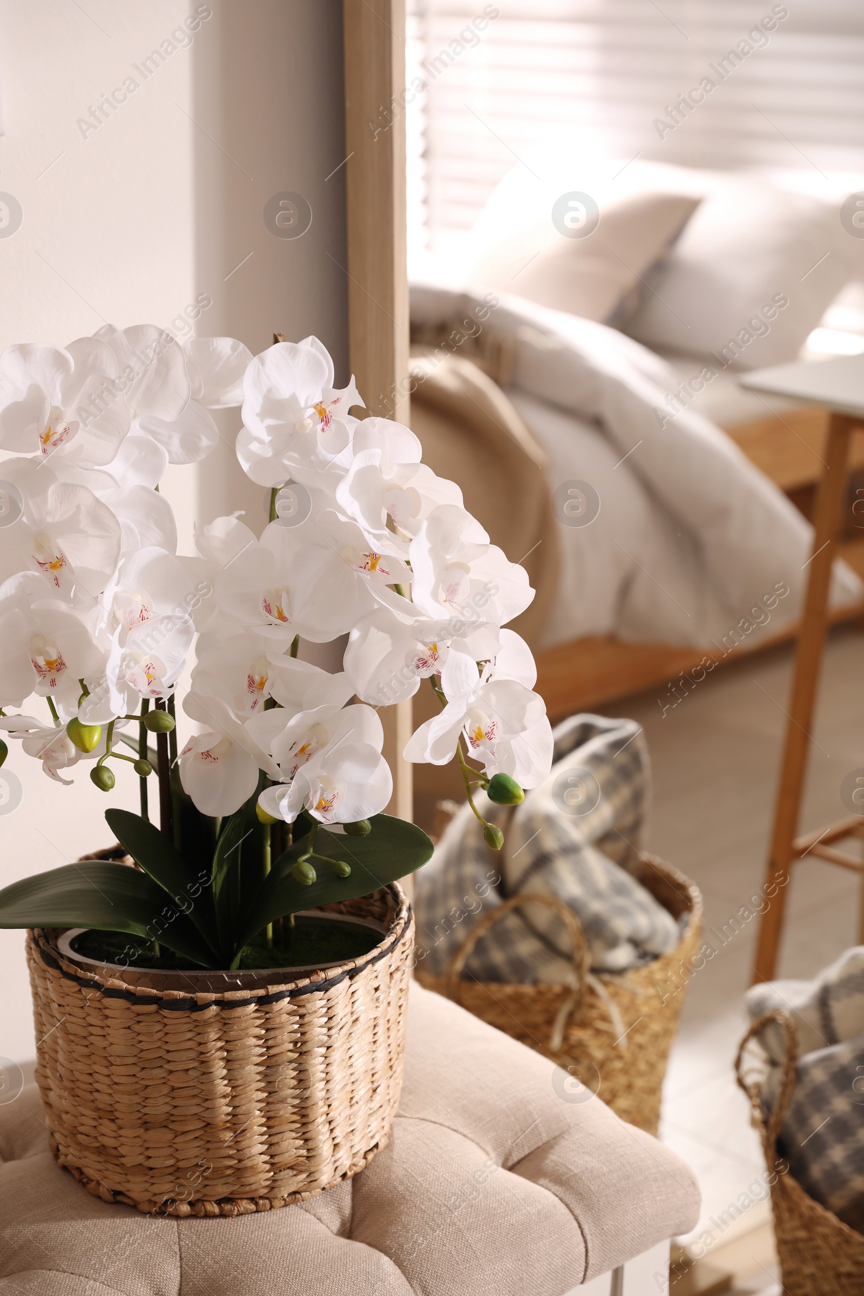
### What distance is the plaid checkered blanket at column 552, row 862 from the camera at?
1.9 m

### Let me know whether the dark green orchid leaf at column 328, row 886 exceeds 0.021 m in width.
yes

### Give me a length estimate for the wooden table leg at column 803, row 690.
0.7 m

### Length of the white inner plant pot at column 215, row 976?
0.2 m

